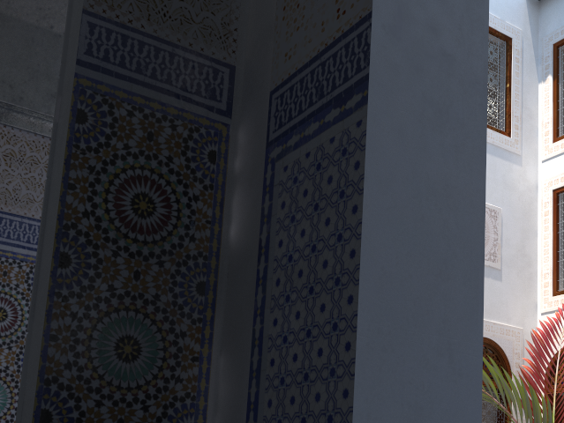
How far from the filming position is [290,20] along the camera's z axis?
49.6 inches

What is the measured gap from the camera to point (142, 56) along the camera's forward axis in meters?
1.32

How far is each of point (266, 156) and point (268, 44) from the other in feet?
0.73

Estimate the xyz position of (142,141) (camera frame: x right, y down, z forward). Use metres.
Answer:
(-0.22, -0.11, 1.28)

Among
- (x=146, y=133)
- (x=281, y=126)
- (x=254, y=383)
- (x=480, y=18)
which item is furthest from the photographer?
(x=146, y=133)

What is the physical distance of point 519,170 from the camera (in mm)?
6943

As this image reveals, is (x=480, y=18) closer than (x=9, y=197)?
Yes

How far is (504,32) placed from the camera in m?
7.28

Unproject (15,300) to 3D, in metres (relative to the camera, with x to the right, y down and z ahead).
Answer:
(-0.73, 0.25, 2.16)

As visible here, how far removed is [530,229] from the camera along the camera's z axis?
269 inches

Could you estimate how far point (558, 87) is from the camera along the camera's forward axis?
7.18 m

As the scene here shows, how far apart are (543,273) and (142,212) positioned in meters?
6.01

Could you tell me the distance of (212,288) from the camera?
4.16ft

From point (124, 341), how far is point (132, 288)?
0.28 feet

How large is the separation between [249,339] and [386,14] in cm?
57

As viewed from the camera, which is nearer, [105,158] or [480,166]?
[480,166]

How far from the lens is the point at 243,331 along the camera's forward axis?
1189 mm

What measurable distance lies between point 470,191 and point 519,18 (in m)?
7.20

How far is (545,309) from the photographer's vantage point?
21.5 feet

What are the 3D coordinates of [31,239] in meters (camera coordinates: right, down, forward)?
(-0.70, 0.08, 2.23)

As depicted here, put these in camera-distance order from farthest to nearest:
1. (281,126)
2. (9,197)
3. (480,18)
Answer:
1. (9,197)
2. (281,126)
3. (480,18)

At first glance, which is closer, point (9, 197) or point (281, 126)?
point (281, 126)

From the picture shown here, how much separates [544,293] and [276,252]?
5973 millimetres
